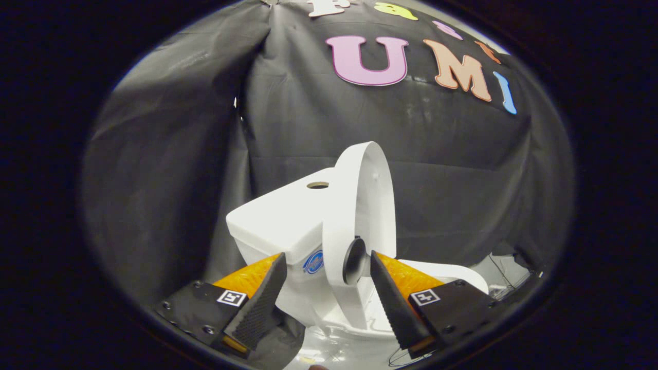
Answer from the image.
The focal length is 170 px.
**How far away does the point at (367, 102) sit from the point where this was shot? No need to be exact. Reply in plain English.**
The depth is 0.51 m.

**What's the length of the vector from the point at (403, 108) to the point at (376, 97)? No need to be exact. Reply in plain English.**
approx 0.11 m

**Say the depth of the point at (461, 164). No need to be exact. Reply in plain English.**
Estimated at 0.55 m.

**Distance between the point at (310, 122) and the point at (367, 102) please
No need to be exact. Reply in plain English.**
0.22 m or so.

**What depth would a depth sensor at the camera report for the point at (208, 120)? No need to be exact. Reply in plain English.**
Close to 0.34 m.

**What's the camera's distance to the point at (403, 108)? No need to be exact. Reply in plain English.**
Approximately 0.50 m.

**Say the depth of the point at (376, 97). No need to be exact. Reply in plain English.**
It's 0.50 m away.

